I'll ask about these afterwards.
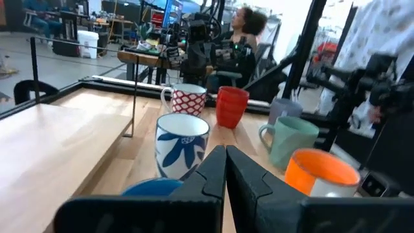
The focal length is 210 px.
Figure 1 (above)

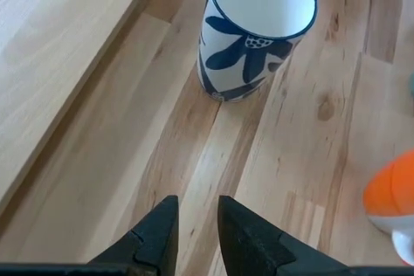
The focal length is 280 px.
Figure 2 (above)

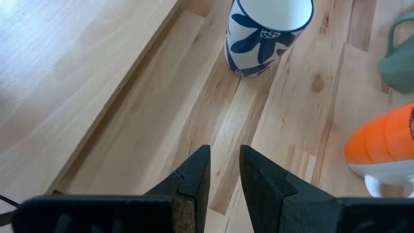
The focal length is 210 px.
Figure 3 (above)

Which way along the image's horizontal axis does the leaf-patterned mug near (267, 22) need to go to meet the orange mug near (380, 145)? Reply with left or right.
right
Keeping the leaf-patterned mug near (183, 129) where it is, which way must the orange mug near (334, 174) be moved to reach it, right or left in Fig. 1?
left
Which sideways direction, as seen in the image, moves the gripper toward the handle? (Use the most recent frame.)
right
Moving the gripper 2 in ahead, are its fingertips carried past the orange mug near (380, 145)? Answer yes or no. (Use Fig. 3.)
no
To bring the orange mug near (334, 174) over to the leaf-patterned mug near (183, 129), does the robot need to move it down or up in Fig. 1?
up
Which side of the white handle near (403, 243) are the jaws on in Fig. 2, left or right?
left
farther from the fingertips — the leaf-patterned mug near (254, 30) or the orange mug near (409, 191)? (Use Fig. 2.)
the orange mug
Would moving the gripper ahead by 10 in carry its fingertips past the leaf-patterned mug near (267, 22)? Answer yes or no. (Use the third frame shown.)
yes
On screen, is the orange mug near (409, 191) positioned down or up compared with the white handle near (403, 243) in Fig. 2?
up
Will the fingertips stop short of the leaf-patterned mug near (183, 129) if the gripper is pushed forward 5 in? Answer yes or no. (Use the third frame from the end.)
yes
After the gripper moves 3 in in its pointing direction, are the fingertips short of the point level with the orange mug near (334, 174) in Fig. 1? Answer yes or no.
yes
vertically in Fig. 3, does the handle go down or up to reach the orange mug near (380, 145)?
down
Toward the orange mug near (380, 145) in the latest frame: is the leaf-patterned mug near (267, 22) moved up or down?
down
